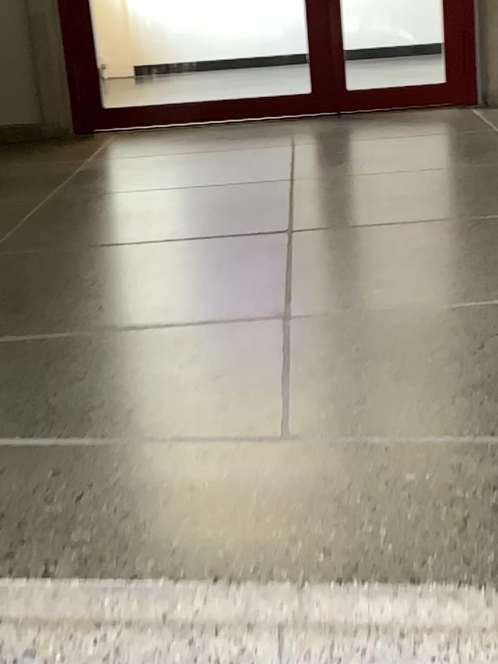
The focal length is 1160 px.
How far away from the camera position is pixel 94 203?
3.32 meters

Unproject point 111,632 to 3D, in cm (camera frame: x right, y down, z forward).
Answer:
(-16, 34, 137)

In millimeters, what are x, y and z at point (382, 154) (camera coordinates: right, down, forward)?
(437, -579, 3735)

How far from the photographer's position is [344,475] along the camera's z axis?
1465mm

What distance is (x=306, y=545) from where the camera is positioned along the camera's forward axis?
1296 mm

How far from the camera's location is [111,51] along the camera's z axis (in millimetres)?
4818

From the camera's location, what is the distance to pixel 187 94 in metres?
4.83

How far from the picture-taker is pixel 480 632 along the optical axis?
127cm

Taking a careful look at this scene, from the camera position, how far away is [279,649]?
133 cm

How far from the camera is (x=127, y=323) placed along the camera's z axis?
2.16m

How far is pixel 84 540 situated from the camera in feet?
4.50

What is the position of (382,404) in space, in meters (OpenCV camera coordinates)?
(0.19, 0.10, 1.67)

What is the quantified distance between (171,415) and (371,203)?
142 cm
